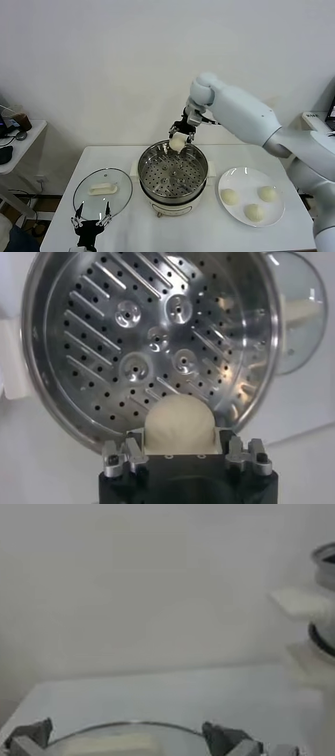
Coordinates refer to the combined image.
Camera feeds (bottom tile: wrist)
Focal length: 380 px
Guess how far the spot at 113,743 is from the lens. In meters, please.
Maybe 0.375 m.
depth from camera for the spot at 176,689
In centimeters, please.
62.3 cm or so.
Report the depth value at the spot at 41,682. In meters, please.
0.715 m, roughly.
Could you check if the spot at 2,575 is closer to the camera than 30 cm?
Nope.
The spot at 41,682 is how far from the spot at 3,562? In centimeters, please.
That's roughly 23.6 cm.
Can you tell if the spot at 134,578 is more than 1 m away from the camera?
Nope.
